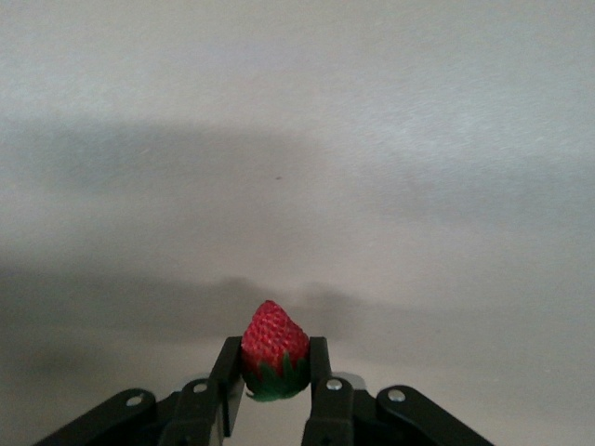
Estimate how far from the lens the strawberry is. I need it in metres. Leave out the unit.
0.146

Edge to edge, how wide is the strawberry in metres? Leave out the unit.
0.028

